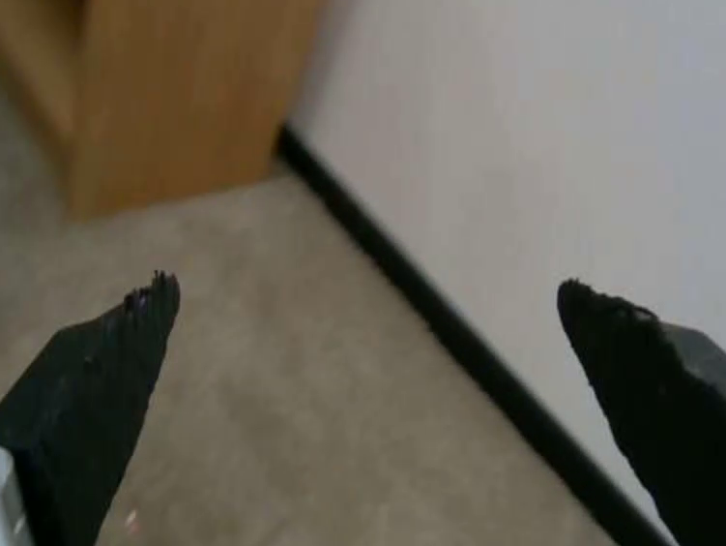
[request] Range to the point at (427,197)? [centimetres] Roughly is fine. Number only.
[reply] 70
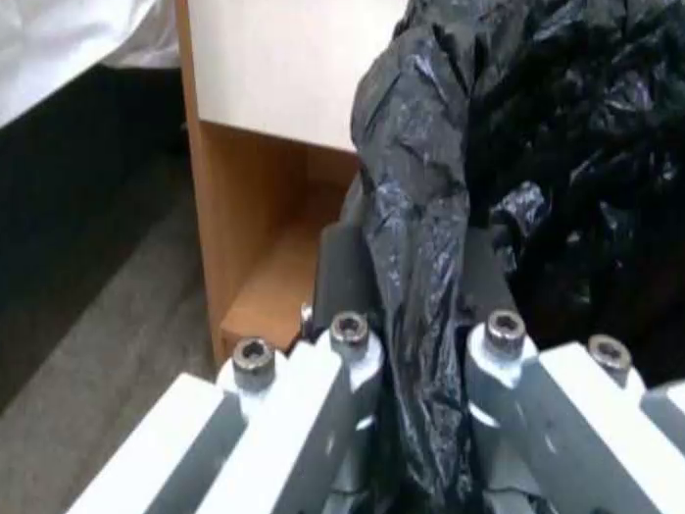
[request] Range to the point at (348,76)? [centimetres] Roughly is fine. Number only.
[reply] 39
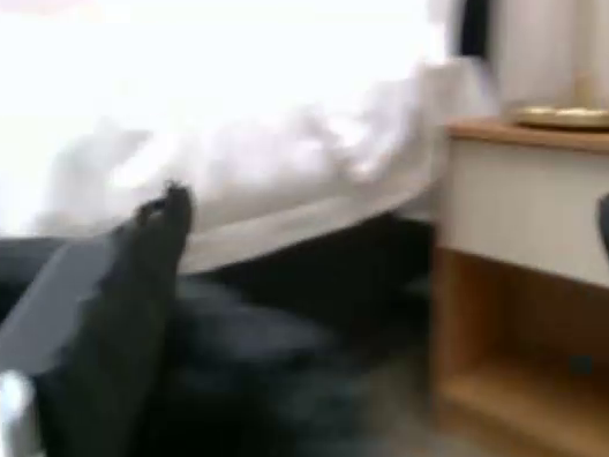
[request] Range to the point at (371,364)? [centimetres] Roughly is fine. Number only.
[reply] 128
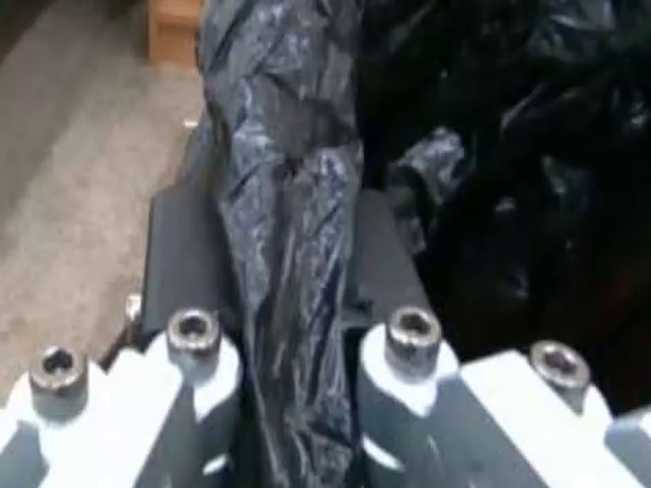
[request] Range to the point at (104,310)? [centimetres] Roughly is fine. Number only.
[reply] 68
